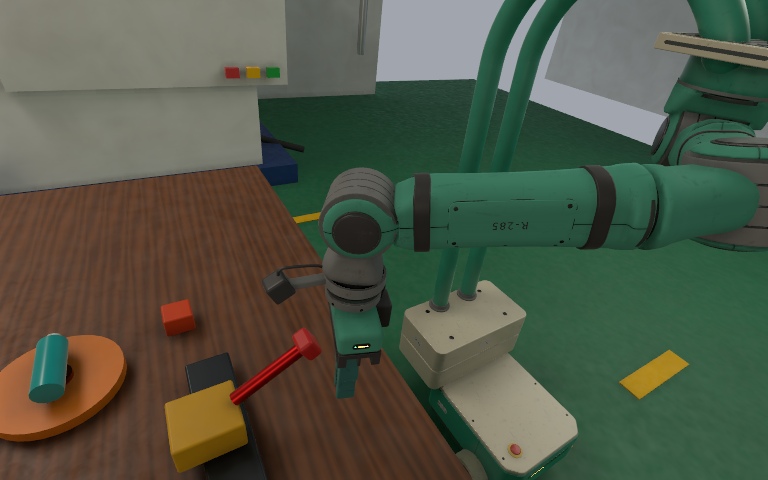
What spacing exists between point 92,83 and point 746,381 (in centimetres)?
374.2

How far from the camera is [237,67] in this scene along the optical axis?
2.48m

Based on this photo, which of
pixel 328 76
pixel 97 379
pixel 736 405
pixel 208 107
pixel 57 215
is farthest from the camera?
pixel 328 76

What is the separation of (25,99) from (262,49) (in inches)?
51.83

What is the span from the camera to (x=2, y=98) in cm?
208.3

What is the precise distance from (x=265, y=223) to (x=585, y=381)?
5.265ft

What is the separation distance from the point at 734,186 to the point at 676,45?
0.44 m

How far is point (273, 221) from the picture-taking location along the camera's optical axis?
109.6cm

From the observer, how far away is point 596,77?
7.20 metres

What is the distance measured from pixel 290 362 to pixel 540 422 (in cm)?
114.8

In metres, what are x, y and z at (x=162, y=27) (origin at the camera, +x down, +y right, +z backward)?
(-1.201, -1.252, -2.217)

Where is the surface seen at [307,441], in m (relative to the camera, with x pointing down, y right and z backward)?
(0.308, -0.117, -0.600)

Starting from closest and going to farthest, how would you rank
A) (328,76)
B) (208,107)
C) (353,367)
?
(353,367) → (208,107) → (328,76)

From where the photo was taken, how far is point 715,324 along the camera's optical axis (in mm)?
2226

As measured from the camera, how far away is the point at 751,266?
2.79 m

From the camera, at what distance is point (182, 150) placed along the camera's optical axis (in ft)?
8.75

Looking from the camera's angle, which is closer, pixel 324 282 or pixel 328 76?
pixel 324 282

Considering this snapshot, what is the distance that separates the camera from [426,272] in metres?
2.35

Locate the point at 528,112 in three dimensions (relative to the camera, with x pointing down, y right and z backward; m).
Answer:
(-1.856, 2.104, -5.709)

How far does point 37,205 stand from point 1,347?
1.728 feet

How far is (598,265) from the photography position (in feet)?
8.54

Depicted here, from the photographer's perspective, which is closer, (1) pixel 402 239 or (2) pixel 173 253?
(1) pixel 402 239

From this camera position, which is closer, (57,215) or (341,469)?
(341,469)
